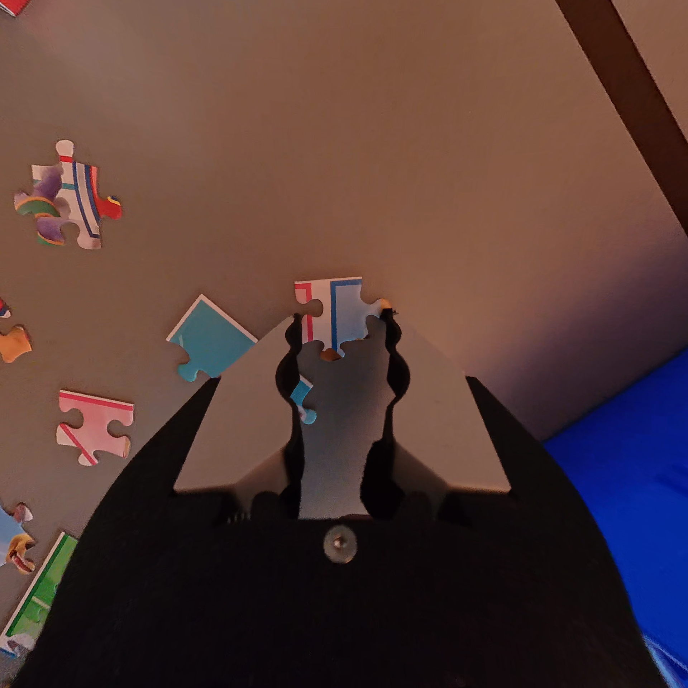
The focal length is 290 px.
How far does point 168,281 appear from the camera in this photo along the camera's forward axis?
153mm

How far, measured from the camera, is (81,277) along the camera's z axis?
153 mm

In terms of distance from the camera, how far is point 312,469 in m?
0.17

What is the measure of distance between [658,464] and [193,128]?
0.820 ft

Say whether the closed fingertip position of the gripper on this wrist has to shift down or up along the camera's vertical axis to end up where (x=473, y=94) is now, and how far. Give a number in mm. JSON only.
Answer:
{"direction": "up", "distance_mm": 105}

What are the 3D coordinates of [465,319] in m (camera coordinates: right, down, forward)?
(0.065, -0.013, 0.154)

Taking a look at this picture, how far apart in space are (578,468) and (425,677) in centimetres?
13.7

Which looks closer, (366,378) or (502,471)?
(502,471)

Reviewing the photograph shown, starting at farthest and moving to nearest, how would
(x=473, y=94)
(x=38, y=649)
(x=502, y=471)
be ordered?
(x=473, y=94), (x=502, y=471), (x=38, y=649)

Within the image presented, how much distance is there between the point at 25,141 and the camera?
14.3cm

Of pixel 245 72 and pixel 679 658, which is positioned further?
pixel 245 72

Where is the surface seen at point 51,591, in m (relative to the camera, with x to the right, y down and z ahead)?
(-0.182, 0.153, 0.179)

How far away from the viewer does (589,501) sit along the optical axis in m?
0.12

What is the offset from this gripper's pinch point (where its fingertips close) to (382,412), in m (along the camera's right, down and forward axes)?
(0.021, 0.053, 0.009)

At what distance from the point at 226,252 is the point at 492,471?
14.9cm

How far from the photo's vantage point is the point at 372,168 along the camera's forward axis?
0.14 meters

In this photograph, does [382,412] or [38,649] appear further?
[382,412]

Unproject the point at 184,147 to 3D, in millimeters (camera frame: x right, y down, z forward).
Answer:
(-79, -98, 143)

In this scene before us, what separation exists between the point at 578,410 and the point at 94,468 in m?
0.28

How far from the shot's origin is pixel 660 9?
132 mm

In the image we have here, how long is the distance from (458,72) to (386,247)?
87 millimetres

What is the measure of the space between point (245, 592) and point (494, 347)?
0.15 m

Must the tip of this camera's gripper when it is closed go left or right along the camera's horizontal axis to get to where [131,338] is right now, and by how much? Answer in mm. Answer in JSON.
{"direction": "left", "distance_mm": 116}

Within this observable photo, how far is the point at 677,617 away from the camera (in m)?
0.08

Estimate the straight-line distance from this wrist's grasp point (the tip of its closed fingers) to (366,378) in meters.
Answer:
0.04

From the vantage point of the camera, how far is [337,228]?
0.15 m

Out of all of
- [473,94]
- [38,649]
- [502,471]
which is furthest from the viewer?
[473,94]
